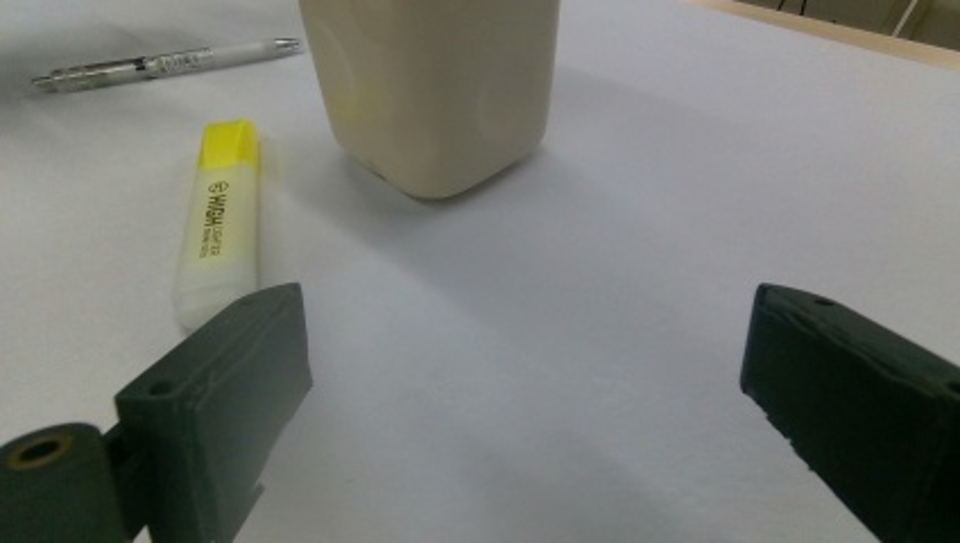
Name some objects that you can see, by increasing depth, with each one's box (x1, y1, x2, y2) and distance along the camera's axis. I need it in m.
yellow highlighter: [174, 120, 260, 330], 0.162 m
beige cup: [299, 0, 559, 199], 0.167 m
clear pen: [32, 38, 301, 93], 0.299 m

